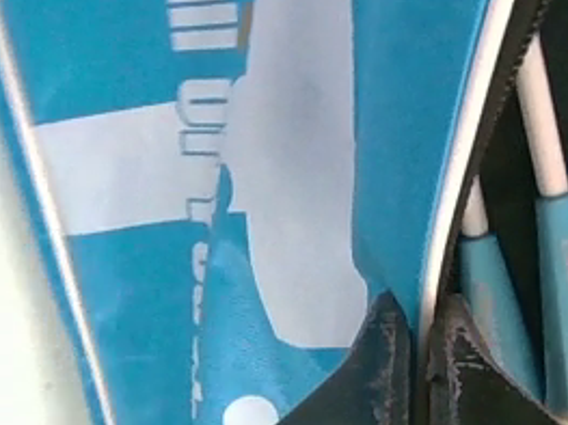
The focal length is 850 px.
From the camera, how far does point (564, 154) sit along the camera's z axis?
17.1cm

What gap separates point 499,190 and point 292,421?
9.1 centimetres

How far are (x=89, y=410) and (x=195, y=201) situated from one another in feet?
0.221

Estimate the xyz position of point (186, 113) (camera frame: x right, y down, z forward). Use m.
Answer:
(-0.025, -0.027, 0.238)

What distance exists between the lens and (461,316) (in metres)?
0.128

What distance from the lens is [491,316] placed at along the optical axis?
167 millimetres

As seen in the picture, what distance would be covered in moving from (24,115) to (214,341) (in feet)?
0.255

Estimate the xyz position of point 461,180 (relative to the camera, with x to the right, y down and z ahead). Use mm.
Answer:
(26, -5, 123)

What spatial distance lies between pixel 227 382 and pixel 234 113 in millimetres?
74

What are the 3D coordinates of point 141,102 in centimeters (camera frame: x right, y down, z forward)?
(-3.7, -3.0, 23.6)

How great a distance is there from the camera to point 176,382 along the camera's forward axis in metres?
0.252

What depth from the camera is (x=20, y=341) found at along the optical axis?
0.794ft

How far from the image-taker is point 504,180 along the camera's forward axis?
16.7cm

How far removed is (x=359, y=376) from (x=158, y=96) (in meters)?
0.148

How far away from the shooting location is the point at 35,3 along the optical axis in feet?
0.746

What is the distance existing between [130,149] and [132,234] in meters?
0.023

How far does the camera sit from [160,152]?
240 millimetres

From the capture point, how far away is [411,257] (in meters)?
0.132
